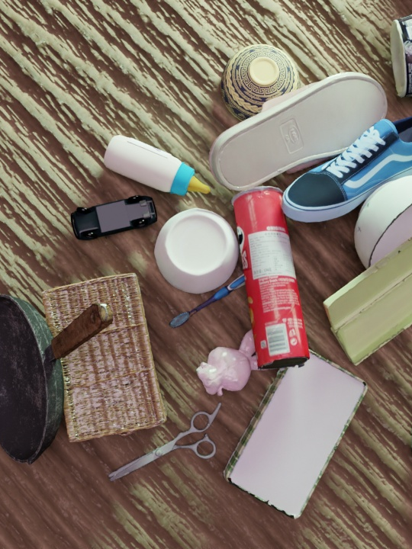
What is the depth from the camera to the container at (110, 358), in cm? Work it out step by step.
Edge pixels: (87, 280), (118, 434)
True span across the line of sight ≈ 19.8 cm
Span in pixels = √((118 - 87)² + (434 - 280)²) = 157 px
Focal length ≈ 700 px
Distance = focal length × true span / span in pixels = 700 × 19.8 / 157 = 88.3 cm
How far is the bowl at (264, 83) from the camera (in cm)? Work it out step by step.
Edge pixels: (223, 100), (290, 57)
True span across the line of sight ≈ 11.0 cm
Span in pixels = √((290 - 223)² + (100 - 57)²) = 80 px
Distance = focal length × true span / span in pixels = 700 × 11.0 / 80 = 96.2 cm
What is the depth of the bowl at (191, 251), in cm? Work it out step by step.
Edge pixels: (196, 207), (196, 294)
True span across the line of sight ≈ 11.5 cm
Span in pixels = 294 - 207 = 87 px
Distance = focal length × true span / span in pixels = 700 × 11.5 / 87 = 92.5 cm
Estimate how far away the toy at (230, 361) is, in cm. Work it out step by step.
Edge pixels: (198, 376), (254, 347)
True span across the line of sight ≈ 8.5 cm
Span in pixels = √((254 - 198)² + (376 - 347)²) = 63 px
Distance = focal length × true span / span in pixels = 700 × 8.5 / 63 = 94.4 cm
